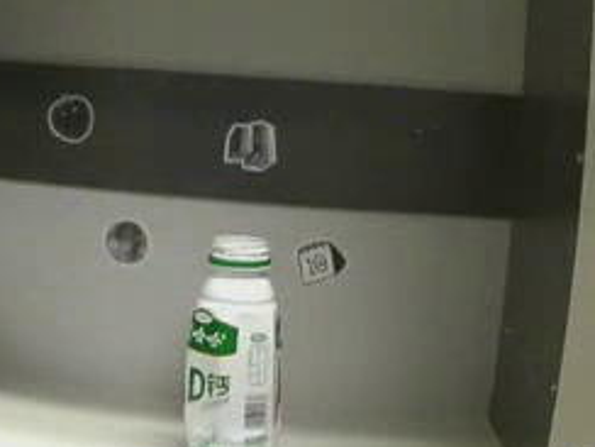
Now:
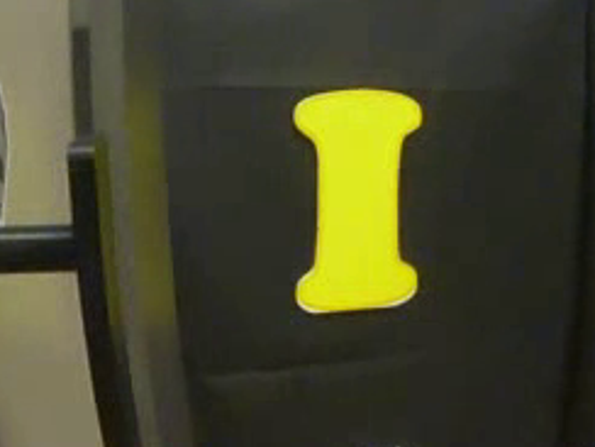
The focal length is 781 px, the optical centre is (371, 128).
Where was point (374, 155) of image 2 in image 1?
out of view
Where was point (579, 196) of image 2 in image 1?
out of view
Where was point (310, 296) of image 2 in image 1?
hidden
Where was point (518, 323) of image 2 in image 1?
out of view
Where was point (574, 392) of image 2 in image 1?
out of view
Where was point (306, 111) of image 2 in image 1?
out of view
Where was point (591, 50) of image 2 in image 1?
out of view
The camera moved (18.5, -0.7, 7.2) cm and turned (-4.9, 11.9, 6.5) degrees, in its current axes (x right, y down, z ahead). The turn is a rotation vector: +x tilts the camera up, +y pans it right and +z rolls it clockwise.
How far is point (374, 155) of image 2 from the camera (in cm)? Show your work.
Same point in image 1: out of view, so can't triangulate
Depth by eye ~ 103.8 cm
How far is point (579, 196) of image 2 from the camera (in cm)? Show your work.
Same point in image 1: out of view, so can't triangulate
Depth by eye ~ 112.6 cm
